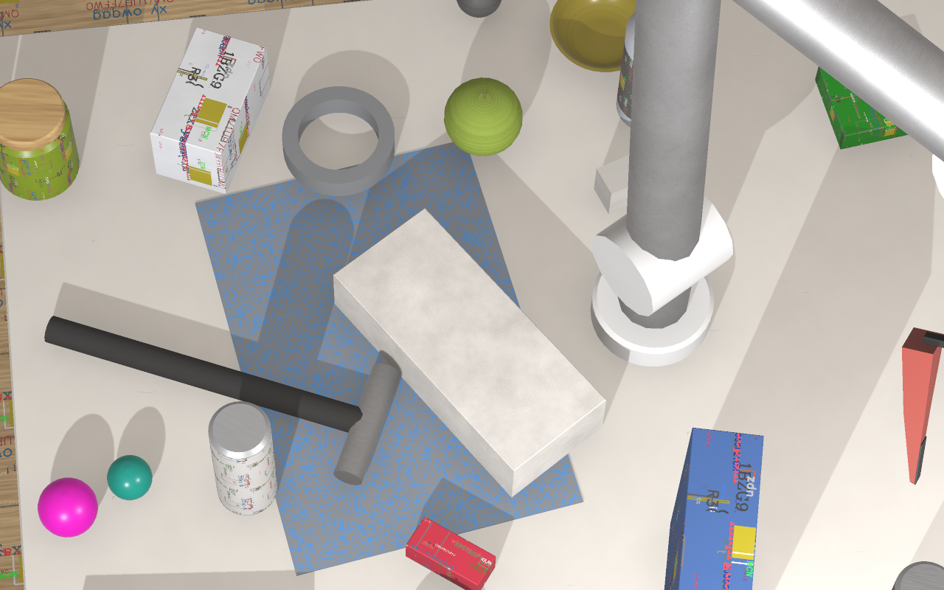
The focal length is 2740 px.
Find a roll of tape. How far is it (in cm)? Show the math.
Position in the image: (332, 105)
Opposite edges: (282, 141), (394, 141)
Size in pixels = 394 − 282 = 112 px
Actual size ≈ 10.4 cm
Depth = focal length × actual size / size in pixels = 2740 × 10.4 / 112 = 254.4 cm
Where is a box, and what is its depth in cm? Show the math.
Position in the image: (468, 352)
Opposite edges: (373, 246), (565, 455)
Size in pixels = √((565 − 373)² + (455 − 246)²) = 284 px
Actual size ≈ 25.7 cm
Depth = focal length × actual size / size in pixels = 2740 × 25.7 / 284 = 248.0 cm
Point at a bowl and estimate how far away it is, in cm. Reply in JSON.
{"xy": [591, 32], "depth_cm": 265.2}
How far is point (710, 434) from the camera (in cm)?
223.8
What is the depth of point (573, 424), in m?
2.402
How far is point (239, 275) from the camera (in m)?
2.528
